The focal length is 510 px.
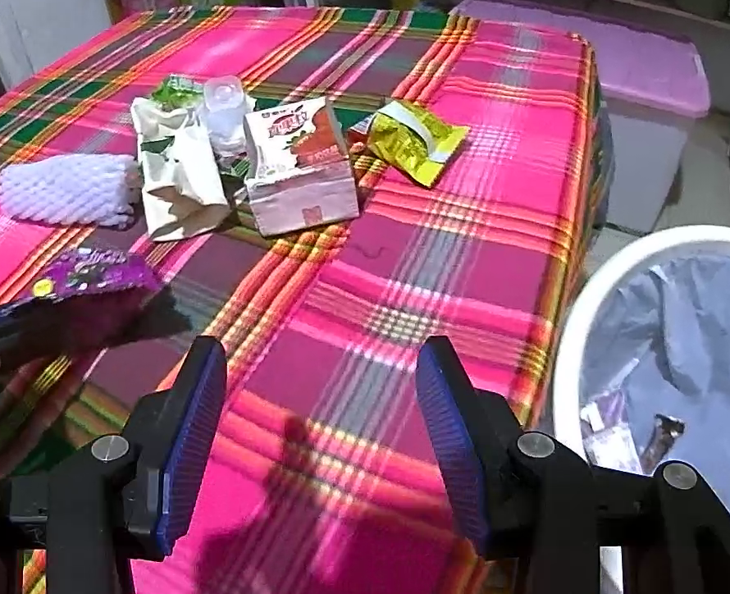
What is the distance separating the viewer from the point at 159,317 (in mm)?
220

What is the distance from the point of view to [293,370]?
0.20 meters

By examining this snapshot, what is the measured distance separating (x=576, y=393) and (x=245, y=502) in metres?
0.14

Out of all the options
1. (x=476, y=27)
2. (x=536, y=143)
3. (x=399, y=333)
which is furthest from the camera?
(x=476, y=27)

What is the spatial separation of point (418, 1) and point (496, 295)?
1.19m

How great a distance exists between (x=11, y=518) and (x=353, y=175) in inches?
7.99

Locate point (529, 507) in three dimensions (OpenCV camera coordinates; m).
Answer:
(0.027, 0.035, 0.074)

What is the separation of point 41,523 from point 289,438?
119 millimetres

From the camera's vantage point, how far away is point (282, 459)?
0.17 metres

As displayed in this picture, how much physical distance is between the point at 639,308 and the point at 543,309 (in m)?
0.12

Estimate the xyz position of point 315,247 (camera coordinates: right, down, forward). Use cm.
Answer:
(-2.4, -2.4, 24.3)

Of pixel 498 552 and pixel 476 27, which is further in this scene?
pixel 476 27

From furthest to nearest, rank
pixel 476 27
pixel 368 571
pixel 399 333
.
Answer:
pixel 476 27 > pixel 399 333 > pixel 368 571

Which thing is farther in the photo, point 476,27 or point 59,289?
point 476,27

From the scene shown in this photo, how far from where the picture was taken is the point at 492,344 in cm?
20.0

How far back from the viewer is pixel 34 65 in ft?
3.56

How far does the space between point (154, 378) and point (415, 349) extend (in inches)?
4.28

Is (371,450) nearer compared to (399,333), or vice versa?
(371,450)

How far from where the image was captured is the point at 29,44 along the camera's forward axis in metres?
1.05

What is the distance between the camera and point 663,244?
25.7 centimetres

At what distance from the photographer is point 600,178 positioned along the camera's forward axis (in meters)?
0.48

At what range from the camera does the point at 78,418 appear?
0.18m

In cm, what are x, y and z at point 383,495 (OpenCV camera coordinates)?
(0.7, 6.8, 16.3)
